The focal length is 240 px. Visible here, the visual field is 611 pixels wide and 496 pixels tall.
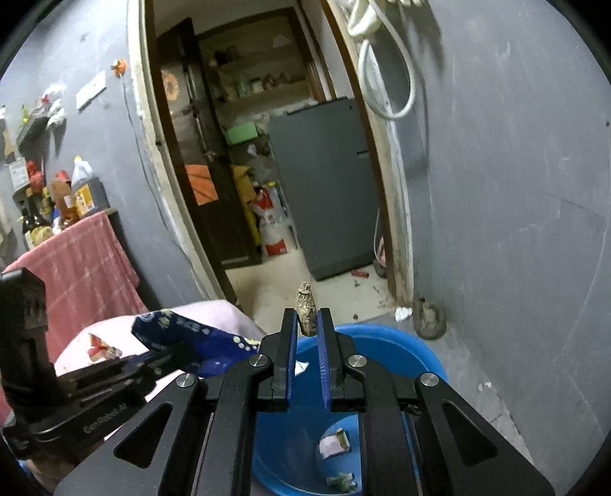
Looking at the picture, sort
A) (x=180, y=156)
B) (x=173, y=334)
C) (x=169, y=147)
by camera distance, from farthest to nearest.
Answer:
(x=180, y=156) > (x=169, y=147) > (x=173, y=334)

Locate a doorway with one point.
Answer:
[267, 152]

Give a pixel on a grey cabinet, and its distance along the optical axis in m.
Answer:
(325,183), 1.041 m

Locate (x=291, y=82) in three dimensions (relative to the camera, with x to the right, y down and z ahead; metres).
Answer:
(-0.099, -1.405, 1.555)

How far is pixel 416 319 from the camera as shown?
797 millimetres

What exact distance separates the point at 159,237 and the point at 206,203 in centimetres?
84.8

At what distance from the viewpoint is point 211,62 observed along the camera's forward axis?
1380mm

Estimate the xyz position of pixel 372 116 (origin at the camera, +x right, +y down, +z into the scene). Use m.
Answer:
(0.218, -0.435, 0.626)

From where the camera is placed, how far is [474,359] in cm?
57.5

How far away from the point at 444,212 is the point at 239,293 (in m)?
1.199

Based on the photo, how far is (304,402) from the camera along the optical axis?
14.65 inches

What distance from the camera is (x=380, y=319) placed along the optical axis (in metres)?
0.892

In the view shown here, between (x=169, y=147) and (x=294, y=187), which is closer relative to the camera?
(x=169, y=147)

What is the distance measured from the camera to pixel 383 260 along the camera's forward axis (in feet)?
3.752

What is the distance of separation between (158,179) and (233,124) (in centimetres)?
131.7

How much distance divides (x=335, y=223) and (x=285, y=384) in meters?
1.085

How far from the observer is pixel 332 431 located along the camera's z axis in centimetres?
40.8

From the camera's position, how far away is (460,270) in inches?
24.39

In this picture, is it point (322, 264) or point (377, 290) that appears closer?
point (377, 290)
